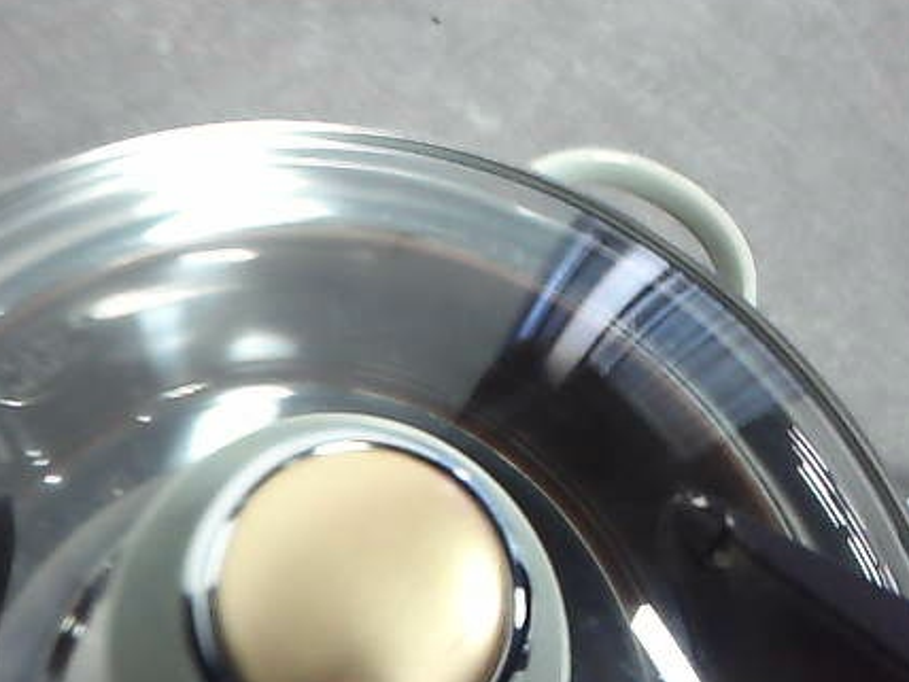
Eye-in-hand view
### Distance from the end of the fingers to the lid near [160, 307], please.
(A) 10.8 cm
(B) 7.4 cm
(A) 10.8 cm

